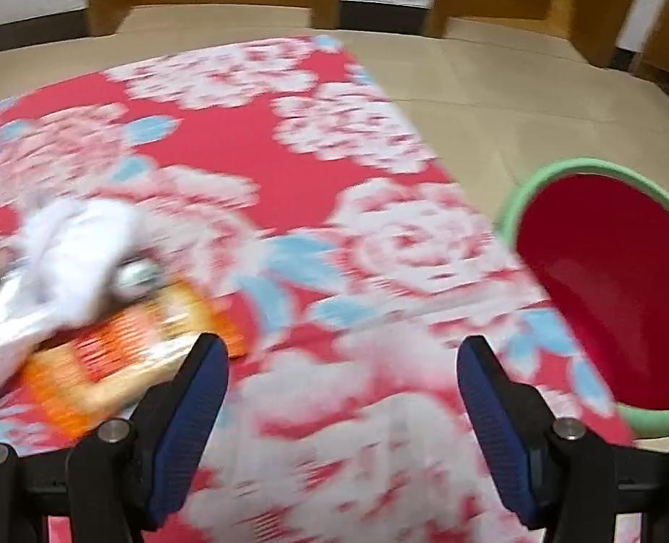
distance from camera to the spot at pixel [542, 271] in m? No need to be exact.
about 0.46 metres
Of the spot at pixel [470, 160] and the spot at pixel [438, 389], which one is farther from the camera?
the spot at pixel [470, 160]
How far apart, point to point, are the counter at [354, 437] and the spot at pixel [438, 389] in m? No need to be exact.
about 0.05 metres
